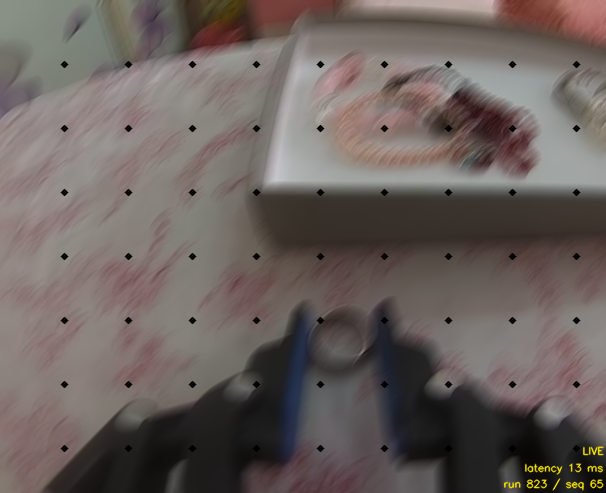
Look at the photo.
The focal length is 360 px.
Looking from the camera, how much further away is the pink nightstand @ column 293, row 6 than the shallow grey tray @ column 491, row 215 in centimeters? 138.3cm
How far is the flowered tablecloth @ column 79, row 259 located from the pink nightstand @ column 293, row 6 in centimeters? 179.6cm
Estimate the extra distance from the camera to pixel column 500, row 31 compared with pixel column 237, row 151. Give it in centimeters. 3.5cm
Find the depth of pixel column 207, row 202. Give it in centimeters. 17.7cm
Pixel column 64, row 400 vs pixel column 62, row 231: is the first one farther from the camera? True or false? false
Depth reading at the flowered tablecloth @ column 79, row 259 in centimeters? 16.5cm
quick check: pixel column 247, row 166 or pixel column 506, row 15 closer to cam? pixel column 247, row 166
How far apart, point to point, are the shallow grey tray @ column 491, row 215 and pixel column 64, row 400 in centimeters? 19.3cm
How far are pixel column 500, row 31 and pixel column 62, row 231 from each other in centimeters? 36.0cm
